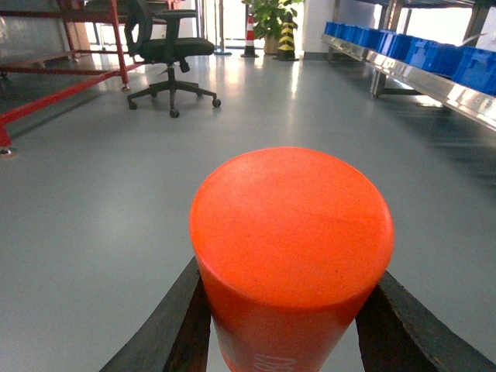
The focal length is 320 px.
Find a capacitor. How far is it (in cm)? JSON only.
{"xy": [292, 241], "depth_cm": 6.4}
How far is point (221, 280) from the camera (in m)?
0.062
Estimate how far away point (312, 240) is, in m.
0.064
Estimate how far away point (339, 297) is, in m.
0.060
